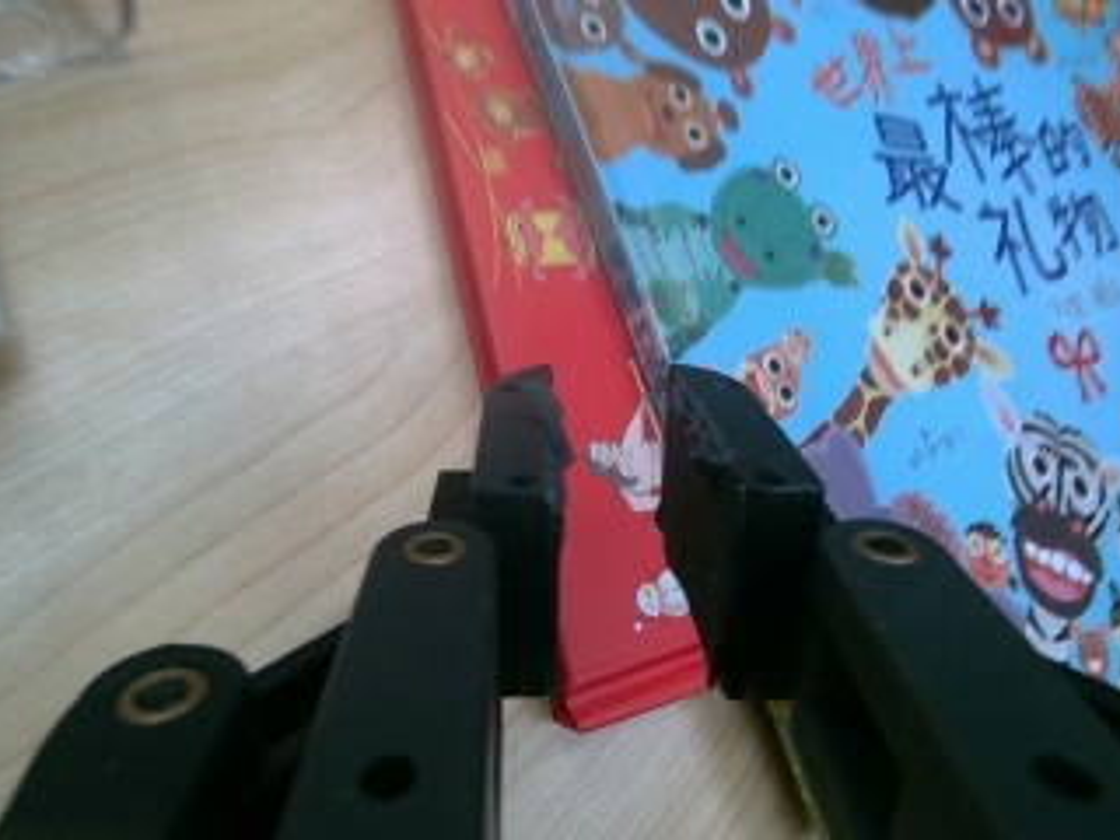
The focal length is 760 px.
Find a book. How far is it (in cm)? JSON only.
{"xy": [544, 320], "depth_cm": 15.8}
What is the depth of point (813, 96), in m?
0.193
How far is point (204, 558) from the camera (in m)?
0.132
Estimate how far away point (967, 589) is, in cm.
6.6
